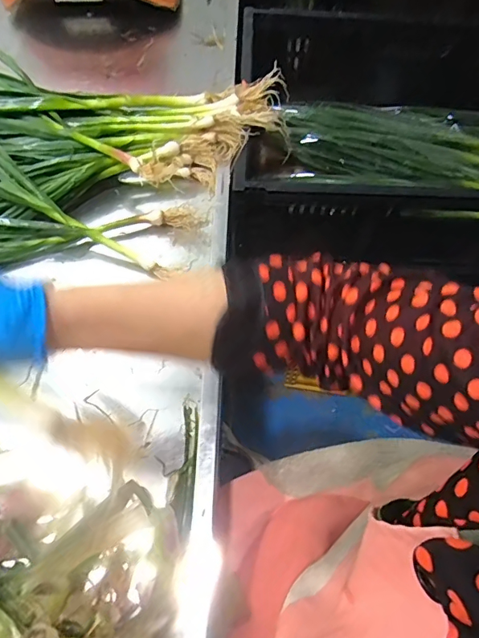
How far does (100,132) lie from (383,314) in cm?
50.3

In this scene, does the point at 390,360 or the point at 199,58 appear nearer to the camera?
the point at 390,360

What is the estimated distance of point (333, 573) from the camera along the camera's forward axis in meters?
0.375

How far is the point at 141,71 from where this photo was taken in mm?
764

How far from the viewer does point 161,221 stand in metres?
0.606

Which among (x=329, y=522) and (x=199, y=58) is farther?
(x=199, y=58)

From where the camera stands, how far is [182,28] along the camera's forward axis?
0.797 m

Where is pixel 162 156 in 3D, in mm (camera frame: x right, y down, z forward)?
(-99, -214, 619)

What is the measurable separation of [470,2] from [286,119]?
1.261 ft

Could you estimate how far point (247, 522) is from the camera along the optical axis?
1.810 ft

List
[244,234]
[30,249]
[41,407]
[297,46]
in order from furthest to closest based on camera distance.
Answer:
[297,46], [244,234], [30,249], [41,407]

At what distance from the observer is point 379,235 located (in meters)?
0.755

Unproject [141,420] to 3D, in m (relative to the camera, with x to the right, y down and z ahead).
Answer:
(-0.102, 0.107, 0.499)

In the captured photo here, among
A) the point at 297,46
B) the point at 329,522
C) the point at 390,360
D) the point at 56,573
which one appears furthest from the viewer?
the point at 297,46

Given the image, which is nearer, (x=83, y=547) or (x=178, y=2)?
(x=83, y=547)

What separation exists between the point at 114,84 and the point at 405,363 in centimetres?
68.2

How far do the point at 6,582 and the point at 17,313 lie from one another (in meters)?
0.275

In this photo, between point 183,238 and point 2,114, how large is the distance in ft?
0.995

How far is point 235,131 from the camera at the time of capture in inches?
24.69

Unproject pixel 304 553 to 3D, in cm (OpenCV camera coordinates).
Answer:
(7.0, 25.0, 49.1)

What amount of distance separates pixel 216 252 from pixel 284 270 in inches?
9.78

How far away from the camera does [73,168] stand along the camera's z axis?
24.04 inches

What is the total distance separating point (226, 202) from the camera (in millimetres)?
605
